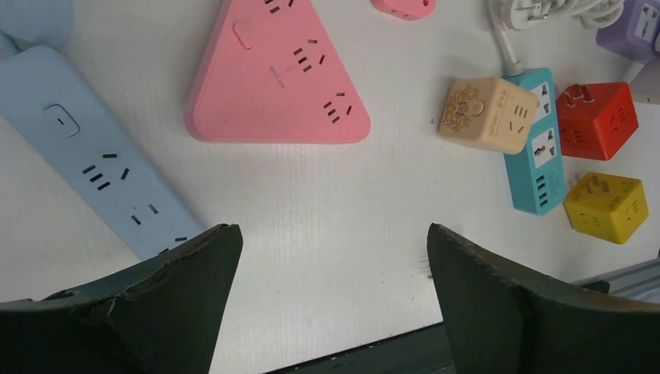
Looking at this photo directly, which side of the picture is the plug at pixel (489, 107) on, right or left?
right
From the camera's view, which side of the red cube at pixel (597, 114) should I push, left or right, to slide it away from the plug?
left
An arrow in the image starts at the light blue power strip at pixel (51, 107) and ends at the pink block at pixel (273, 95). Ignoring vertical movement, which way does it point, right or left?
right
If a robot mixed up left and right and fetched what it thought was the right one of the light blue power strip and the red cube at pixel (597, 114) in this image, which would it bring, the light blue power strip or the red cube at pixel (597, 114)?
the light blue power strip
